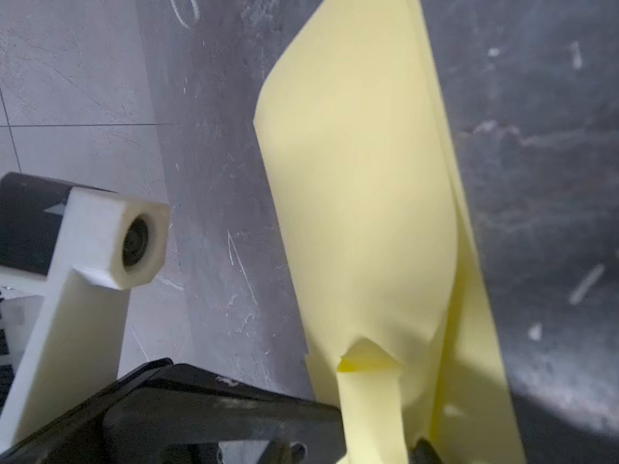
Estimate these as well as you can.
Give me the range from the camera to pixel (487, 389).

Roughly 7 cm.

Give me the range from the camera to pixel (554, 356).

Roughly 6 cm.

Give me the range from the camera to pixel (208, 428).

Roughly 13 cm.

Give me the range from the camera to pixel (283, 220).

Roughly 16 cm.

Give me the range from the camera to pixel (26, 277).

Roughly 13 cm.

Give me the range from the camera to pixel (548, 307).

Roughly 6 cm.

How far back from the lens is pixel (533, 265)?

Roughly 6 cm.

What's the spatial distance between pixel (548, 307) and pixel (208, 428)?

Roughly 11 cm.

